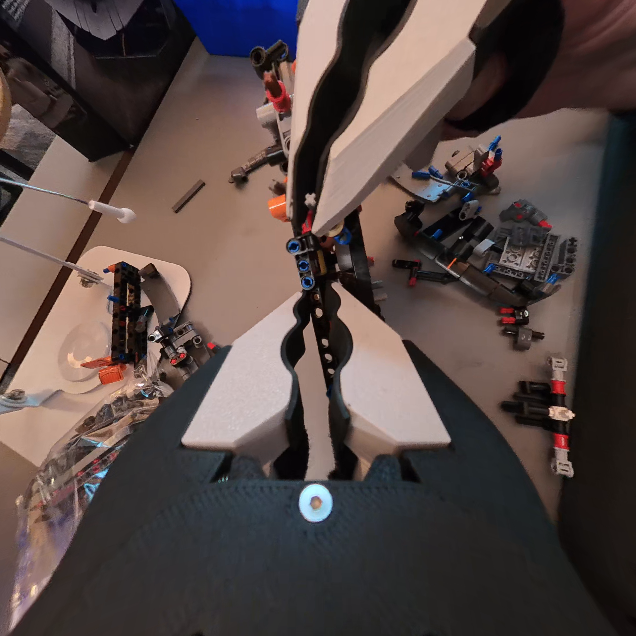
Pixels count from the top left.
Out of the point at <598, 34> and the point at <168, 141>, which is closer in? Answer: point at <598, 34>
Out of the point at <583, 22> and the point at <14, 575>, which is closer in? Answer: point at <583, 22>
Out of the point at <533, 184> and the point at <405, 493>, which is closer in? Answer: point at <405, 493>
what depth is the point at <138, 433> at
Give it in centimetres. Leave out the unit. Answer: 6.5
